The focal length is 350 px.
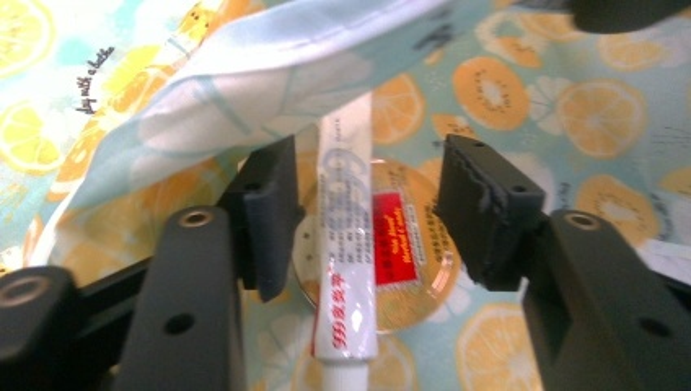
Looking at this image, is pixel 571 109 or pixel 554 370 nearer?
pixel 554 370

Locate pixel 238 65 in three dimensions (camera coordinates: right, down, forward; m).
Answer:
(-0.021, -0.026, 0.071)

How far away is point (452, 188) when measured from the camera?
100 mm

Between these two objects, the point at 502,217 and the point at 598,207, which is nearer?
the point at 502,217

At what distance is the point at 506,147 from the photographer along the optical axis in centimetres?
19.4

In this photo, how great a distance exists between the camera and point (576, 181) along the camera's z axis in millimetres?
195

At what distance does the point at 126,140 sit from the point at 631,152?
0.253 meters

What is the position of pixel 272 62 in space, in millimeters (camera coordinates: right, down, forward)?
(-14, -27, 71)

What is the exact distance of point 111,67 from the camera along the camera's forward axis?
6.25 inches

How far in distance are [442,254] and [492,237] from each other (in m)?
0.066

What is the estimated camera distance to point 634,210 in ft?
0.636

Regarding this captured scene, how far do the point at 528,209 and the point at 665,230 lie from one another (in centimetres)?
18.1

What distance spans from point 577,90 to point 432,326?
0.172 metres

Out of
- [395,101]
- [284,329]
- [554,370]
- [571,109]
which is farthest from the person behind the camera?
[571,109]

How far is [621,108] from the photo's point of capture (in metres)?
0.207

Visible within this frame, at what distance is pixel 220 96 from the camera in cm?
7.3

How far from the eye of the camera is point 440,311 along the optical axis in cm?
15.8

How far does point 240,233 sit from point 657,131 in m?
0.239

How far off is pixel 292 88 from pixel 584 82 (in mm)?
217

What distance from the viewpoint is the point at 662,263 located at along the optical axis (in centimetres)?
18.9

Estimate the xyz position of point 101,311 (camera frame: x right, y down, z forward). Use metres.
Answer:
(-0.044, 0.021, 0.064)

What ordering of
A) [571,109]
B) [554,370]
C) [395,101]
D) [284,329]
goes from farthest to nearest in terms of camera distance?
1. [571,109]
2. [395,101]
3. [284,329]
4. [554,370]

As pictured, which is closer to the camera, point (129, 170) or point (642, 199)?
point (129, 170)
